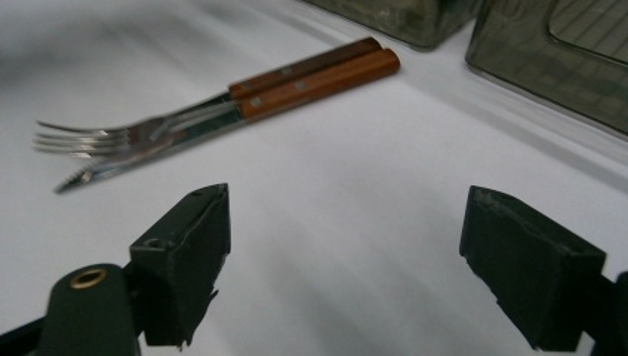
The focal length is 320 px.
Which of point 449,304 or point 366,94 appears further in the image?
point 366,94

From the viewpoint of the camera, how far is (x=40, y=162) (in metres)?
0.189

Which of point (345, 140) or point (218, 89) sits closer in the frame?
point (345, 140)

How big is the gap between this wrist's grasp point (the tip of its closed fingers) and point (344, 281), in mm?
35

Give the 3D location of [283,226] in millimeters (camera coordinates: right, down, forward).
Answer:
(-13, 21, 144)

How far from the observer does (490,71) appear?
0.177 meters

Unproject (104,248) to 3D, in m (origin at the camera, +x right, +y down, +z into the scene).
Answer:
(-0.097, 0.032, 0.149)

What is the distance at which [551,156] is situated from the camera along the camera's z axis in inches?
5.85

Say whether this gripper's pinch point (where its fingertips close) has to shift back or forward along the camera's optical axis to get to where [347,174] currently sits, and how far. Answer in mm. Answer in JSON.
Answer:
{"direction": "forward", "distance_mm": 44}

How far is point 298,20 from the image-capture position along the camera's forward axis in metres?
0.245

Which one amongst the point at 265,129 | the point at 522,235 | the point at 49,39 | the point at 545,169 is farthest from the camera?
the point at 49,39

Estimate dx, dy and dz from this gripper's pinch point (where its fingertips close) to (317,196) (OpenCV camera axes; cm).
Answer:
(-0.7, 0.0, 3.8)

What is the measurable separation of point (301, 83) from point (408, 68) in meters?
0.067

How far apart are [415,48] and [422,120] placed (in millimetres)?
63

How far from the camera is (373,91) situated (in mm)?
188

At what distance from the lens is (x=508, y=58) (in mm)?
165

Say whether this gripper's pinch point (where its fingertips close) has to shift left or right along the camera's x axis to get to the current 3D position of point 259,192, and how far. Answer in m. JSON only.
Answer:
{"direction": "left", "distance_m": 0.035}

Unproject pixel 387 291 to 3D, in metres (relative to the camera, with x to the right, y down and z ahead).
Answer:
(0.028, 0.043, 0.122)

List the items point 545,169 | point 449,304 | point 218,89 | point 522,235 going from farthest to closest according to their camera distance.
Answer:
point 218,89
point 545,169
point 449,304
point 522,235

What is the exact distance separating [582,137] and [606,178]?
0.024 m

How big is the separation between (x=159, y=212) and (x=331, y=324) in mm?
98

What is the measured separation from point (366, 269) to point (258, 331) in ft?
0.155

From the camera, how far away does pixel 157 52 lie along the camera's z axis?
245 mm

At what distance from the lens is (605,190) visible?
5.34 inches

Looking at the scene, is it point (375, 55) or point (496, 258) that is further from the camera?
point (375, 55)

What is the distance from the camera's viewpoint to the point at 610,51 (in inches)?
7.20

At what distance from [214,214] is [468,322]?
0.317ft
